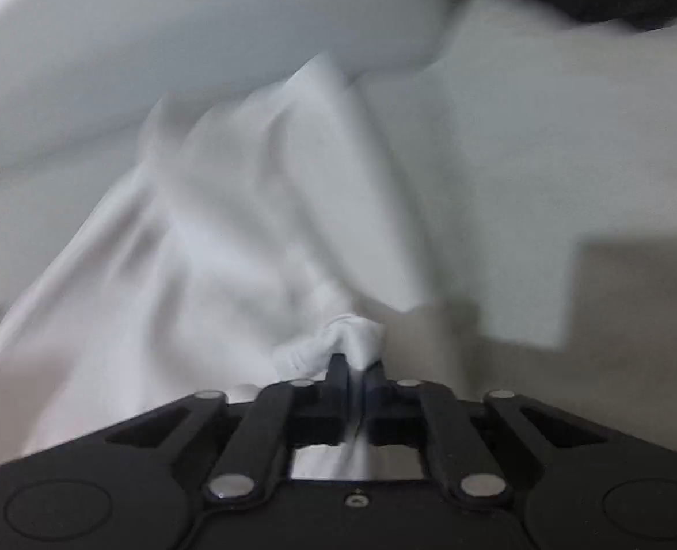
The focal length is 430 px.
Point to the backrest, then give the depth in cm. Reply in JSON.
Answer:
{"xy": [190, 8], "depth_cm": 36.6}

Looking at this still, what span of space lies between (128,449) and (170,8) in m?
0.455

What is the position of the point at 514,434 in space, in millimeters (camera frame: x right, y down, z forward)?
(33, 30, 72)

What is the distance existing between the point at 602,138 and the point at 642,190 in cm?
5.4

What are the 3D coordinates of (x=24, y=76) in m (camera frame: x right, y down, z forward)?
(-0.408, -0.251, 0.399)

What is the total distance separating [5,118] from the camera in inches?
16.94

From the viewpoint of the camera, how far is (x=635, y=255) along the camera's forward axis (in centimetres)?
19.1

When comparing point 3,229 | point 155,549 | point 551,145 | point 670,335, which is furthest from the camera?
point 3,229

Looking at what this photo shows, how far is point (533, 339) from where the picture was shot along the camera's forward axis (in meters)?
0.216

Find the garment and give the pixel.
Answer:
[247,232]

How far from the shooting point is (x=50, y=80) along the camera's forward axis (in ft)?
1.326

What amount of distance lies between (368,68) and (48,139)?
1.434ft

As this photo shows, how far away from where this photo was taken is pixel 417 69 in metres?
0.445

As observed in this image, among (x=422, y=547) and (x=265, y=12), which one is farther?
(x=265, y=12)

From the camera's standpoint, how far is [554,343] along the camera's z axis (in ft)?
0.676

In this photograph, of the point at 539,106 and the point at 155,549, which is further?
the point at 539,106

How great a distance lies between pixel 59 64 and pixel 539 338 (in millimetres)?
563

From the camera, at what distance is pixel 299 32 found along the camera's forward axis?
1.300ft

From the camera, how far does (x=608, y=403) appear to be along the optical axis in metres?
0.170
